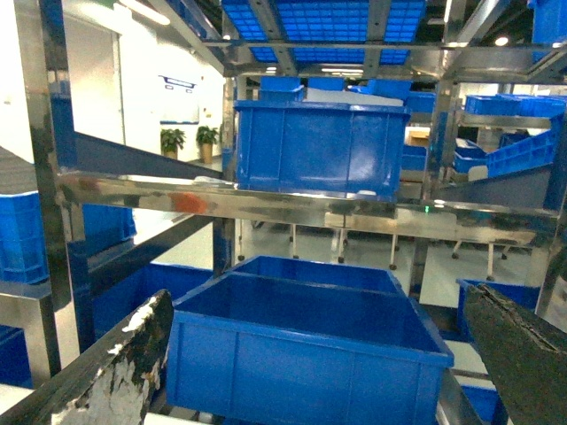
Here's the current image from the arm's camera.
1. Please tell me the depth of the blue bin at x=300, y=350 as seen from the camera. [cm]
55.1
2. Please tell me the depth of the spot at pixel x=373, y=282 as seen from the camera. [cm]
116.8
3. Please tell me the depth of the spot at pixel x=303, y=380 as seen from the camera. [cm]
55.7
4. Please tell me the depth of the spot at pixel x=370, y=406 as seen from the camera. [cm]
54.4
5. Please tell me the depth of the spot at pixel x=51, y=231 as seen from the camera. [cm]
50.6
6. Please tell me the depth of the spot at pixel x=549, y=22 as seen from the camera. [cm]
85.4
